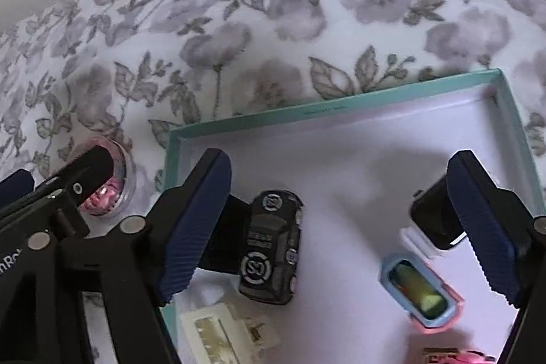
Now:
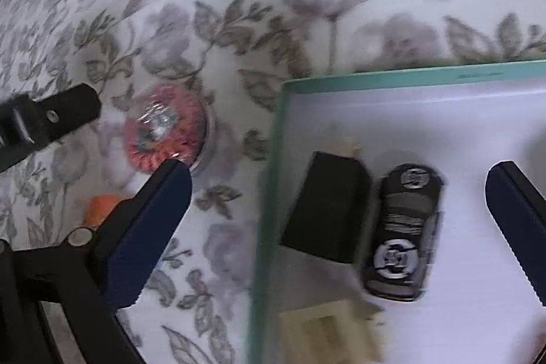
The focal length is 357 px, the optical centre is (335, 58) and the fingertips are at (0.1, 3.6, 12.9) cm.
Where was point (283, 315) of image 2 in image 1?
[182, 316]
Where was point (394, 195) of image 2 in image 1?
[257, 216]
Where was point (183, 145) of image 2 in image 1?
[109, 187]
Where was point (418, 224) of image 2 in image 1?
[269, 240]
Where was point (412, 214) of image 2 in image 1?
[266, 231]
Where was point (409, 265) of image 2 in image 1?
[265, 273]
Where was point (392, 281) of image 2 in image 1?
[256, 287]
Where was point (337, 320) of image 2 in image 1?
[218, 320]
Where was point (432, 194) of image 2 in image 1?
[287, 214]
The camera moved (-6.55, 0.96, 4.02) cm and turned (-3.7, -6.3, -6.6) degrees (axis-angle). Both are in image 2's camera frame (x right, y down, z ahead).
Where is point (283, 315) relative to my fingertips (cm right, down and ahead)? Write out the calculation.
Same point in image 1: (182, 316)
Lens distortion: too large to triangulate
Depth ≈ 13.7 cm
Right of the camera ≈ -2.5 cm
Down from the camera ≈ 12.3 cm
From the fingertips = (right, down, depth) - fingertips = (-2.5, 12.3, 13.7) - (0.1, 3.6, 12.9) = (-2.6, 8.7, 0.8) cm
Between the fingers? no
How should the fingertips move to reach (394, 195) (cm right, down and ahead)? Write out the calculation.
Same point in image 1: (257, 216)
Lens distortion: too large to triangulate
Depth ≈ 16.4 cm
Right of the camera ≈ 2.9 cm
Down from the camera ≈ 6.7 cm
From the fingertips = (right, down, depth) - fingertips = (2.9, 6.7, 16.4) - (0.1, 3.6, 12.9) = (2.8, 3.1, 3.5) cm
Between the fingers? no
